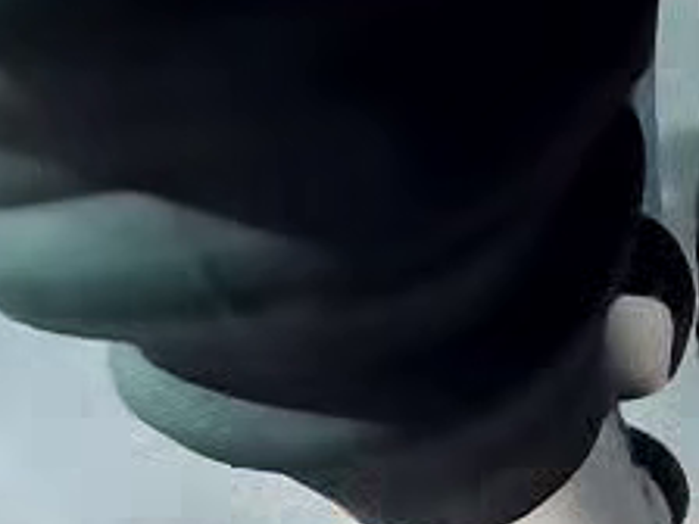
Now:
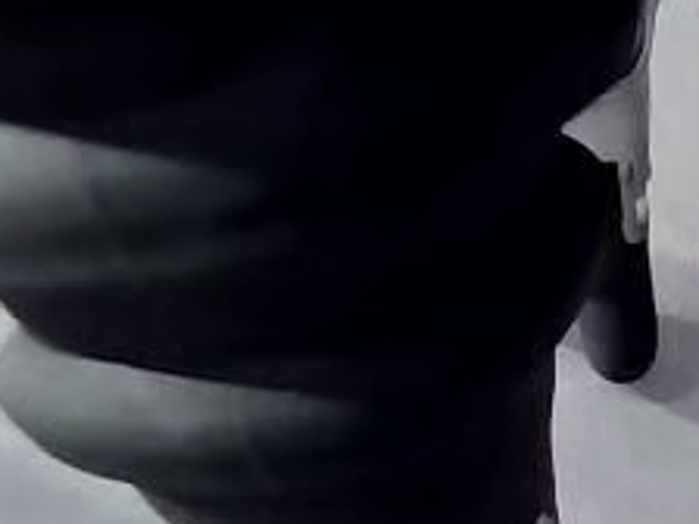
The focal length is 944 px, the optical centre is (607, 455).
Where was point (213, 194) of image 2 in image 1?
on the gripper
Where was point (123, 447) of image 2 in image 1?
on the gripper
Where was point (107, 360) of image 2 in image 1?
on the gripper
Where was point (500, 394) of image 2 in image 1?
on the gripper
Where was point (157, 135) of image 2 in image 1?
on the gripper
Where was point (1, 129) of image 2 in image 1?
on the gripper
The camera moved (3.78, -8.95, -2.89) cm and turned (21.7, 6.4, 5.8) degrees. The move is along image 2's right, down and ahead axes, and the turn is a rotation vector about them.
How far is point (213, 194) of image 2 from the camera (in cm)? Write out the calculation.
Same point in image 1: it moves with the camera, so can't triangulate
Depth ≈ 4.5 cm
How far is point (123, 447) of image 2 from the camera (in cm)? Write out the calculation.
Same point in image 1: it moves with the camera, so can't triangulate
Depth ≈ 5.4 cm
